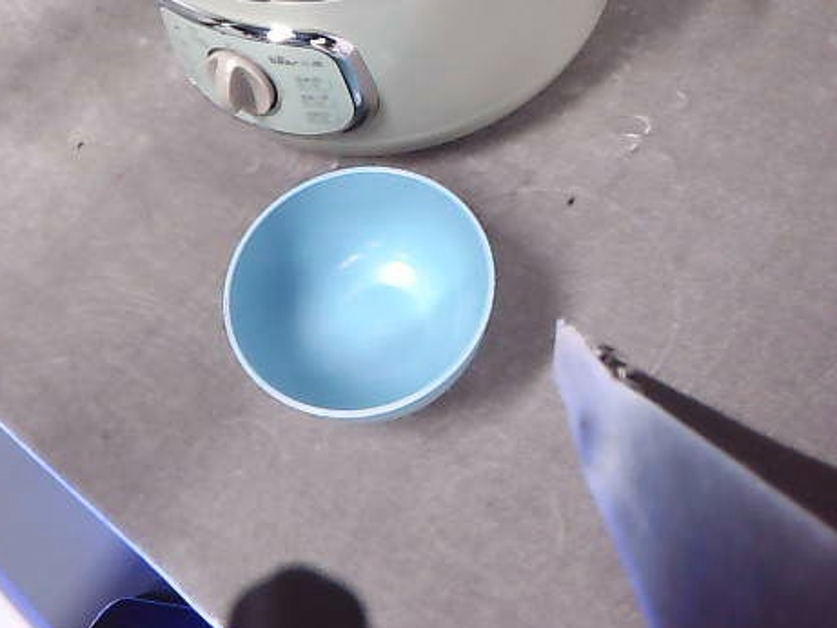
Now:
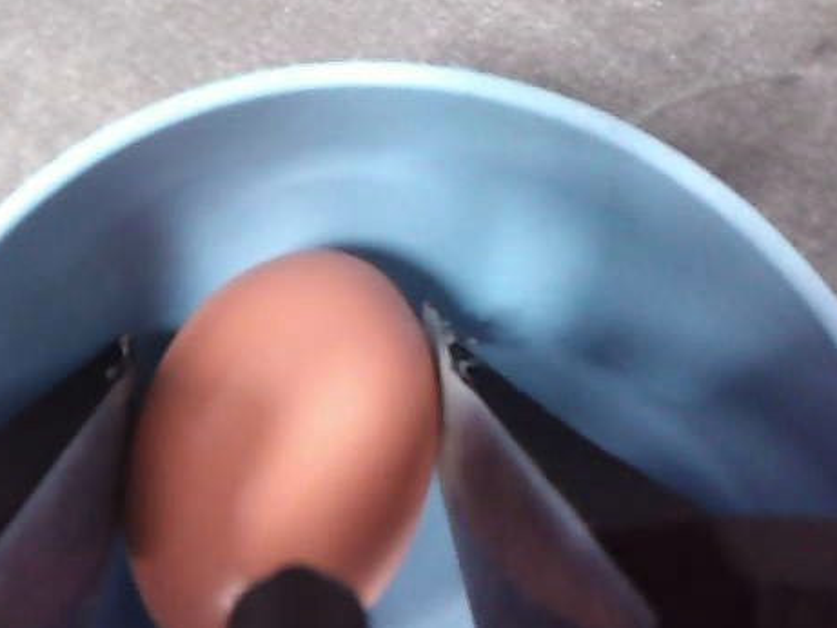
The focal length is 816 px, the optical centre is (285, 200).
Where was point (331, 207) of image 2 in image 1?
[356, 230]
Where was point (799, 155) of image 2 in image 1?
[520, 213]
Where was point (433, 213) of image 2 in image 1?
[387, 226]
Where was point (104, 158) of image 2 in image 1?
[291, 200]
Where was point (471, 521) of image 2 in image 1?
on the gripper
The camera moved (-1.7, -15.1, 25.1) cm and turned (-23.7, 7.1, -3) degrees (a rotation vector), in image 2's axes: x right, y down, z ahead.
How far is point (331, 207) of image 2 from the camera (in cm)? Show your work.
In image 1: (356, 230)
Lens distortion: small
Without the rotation = (356, 230) rotated by (23.7, -7.1, 3) degrees = (262, -121)
Parallax in y = -121 - 207 = -328 px
Pixels from centre = -121 - 200 = -321 px
Depth = (focal length * move down - pixels from centre * move ahead) / parallax = (816 * (-15.1) - (-321) * 25.1) / (-328) = (-12321.6 - (-8057.1)) / (-328) = -4264.5 / (-328) = 13.0 cm
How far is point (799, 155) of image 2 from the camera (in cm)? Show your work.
In image 1: (520, 213)
Lens distortion: small
Without the rotation = (520, 213) rotated by (23.7, -7.1, 3) degrees = (435, -127)
Parallax in x = 435 - 799 = -364 px
Pixels from centre = 435 - 285 = 150 px
Depth = (focal length * move right - pixels from centre * move ahead) / parallax = (816 * (-1.7) - 150 * 25.1) / (-364) = (-1387.2 - 3765) / (-364) = -5152.2 / (-364) = 14.2 cm
